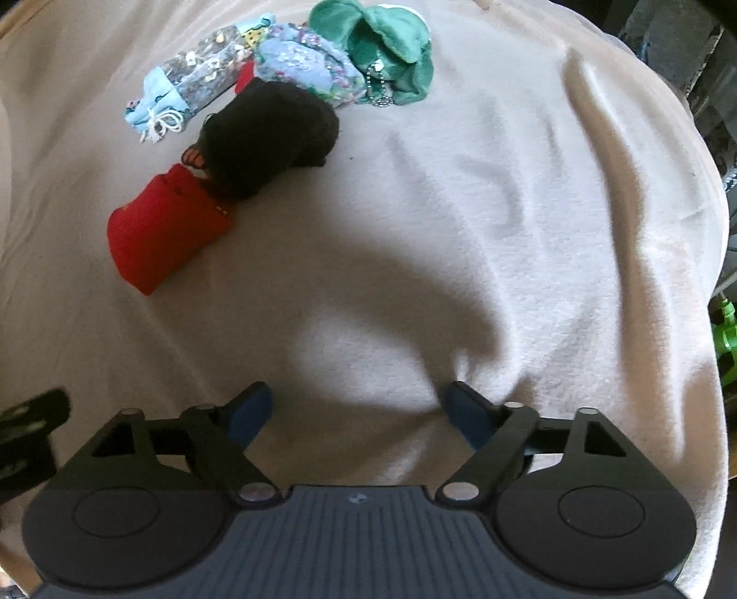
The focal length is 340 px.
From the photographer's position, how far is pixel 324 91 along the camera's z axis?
0.509 ft

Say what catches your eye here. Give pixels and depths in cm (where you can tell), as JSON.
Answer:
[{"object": "cream cloth", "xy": [530, 193], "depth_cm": 16.6}, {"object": "green plush toy", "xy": [382, 51], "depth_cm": 14.9}, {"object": "blue flowered pouch", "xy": [299, 69]}, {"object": "pale blue drawstring pouch", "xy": [183, 91], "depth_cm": 17.3}]

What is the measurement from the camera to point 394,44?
139 millimetres

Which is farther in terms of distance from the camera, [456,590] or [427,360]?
[427,360]

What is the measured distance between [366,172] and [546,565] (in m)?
0.184

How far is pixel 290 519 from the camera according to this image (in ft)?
0.156

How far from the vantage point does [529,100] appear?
18.8cm

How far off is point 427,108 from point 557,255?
12.3cm

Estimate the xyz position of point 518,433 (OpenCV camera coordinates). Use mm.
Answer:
(41, 31, 75)

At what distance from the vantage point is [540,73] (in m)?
0.196

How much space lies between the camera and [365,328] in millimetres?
154

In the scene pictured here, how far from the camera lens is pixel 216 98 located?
7.84 inches

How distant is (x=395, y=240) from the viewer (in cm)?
16.4

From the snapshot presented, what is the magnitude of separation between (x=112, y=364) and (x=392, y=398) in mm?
158

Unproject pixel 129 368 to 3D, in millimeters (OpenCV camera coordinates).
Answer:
(-128, 33, 155)

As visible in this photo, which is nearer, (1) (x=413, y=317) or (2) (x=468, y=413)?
(2) (x=468, y=413)

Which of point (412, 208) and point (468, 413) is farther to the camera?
point (412, 208)

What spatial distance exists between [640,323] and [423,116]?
181mm
